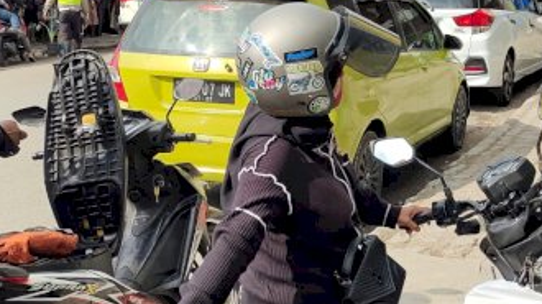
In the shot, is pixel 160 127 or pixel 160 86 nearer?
pixel 160 127

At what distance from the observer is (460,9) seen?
10435 mm

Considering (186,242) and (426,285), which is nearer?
(186,242)

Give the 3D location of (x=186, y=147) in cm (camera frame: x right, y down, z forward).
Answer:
(-55, -4, 594)

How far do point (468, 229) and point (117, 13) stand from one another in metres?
22.2

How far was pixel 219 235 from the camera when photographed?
2105 millimetres

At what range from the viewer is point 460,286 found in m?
4.96

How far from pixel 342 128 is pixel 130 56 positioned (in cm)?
152

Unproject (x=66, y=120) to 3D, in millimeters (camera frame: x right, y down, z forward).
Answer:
(-880, -139, 3931)

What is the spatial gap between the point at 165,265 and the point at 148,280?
0.13m

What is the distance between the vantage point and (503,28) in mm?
10436

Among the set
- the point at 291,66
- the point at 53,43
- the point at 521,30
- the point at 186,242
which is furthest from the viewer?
the point at 53,43

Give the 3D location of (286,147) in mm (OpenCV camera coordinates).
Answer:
(41, -13, 2228)

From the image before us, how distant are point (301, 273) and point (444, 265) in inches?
126

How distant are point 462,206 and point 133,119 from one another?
2.24m

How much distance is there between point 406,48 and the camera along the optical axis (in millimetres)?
7264

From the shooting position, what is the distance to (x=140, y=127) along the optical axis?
13.3 feet

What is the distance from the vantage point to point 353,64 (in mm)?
2508

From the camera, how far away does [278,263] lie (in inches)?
91.6

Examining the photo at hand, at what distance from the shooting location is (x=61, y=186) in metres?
3.89

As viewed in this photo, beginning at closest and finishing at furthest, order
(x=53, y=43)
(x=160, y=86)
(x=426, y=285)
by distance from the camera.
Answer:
(x=426, y=285) → (x=160, y=86) → (x=53, y=43)

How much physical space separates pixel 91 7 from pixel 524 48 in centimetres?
1277

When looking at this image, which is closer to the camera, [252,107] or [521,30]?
[252,107]
